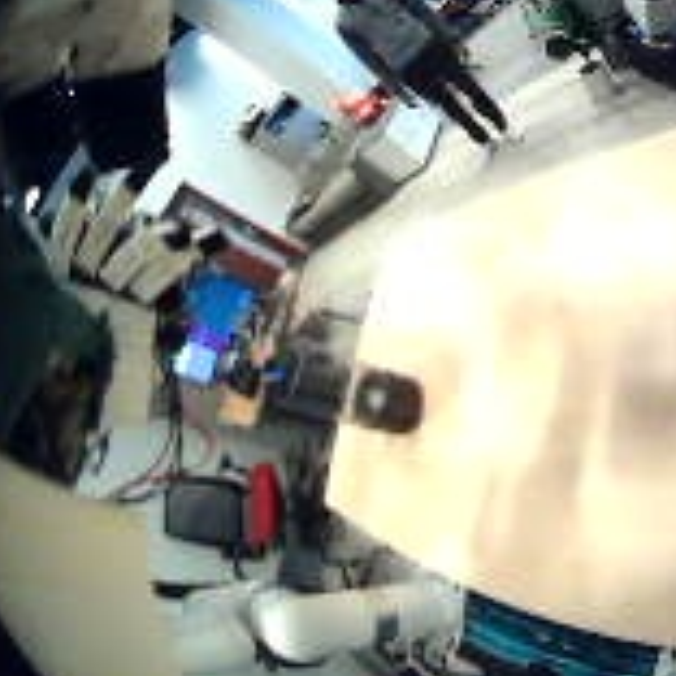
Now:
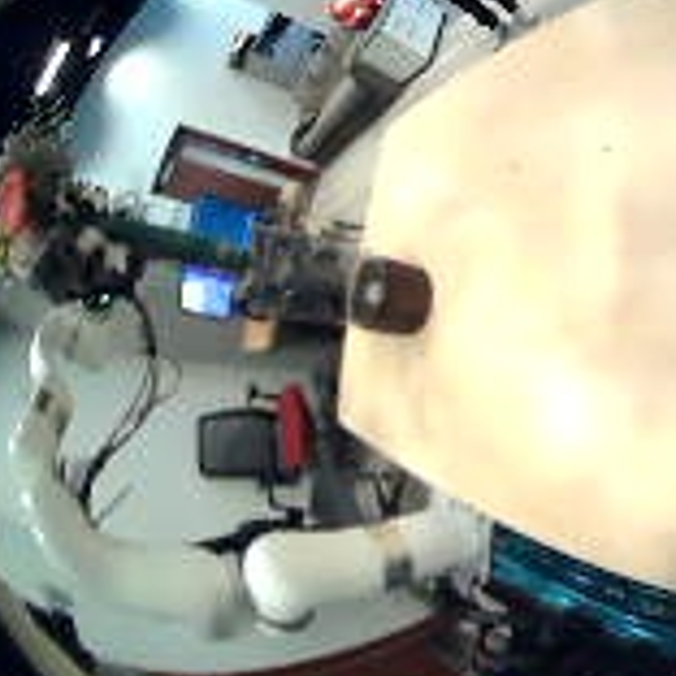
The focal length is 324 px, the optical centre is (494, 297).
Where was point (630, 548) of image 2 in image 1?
[575, 603]
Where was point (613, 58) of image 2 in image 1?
[574, 229]
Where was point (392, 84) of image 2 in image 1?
[389, 183]
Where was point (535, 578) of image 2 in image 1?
[502, 640]
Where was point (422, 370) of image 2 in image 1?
[412, 464]
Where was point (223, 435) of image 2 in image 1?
[189, 502]
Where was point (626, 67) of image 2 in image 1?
[582, 238]
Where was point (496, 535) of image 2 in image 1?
[469, 602]
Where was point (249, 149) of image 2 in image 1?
[243, 219]
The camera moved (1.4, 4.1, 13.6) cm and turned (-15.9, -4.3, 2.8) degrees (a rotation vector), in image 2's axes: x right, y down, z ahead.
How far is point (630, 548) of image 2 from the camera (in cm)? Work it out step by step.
Match in image 1: (575, 603)
Lens distortion: too large to triangulate
Depth by eye ~ 24.4 cm
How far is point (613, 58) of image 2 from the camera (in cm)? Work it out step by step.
Match in image 1: (574, 229)
Lens distortion: too large to triangulate
Depth by eye ~ 35.1 cm
